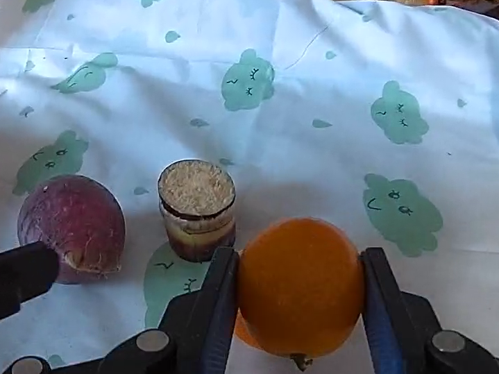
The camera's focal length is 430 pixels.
Query: How wide is the small jar @ (196, 190), so I know how far to open the claw in cm? Return JSON.
Result: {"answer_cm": 3.2}
Query: how long is the small jar @ (196, 190) actually, not in the image
Use cm. Return JSON.
Result: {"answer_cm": 4.9}
Query: Kindly provide the distance between the large round fruit @ (73, 215) and the small orange @ (300, 280). Use cm. Return JSON.
Result: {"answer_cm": 10.7}
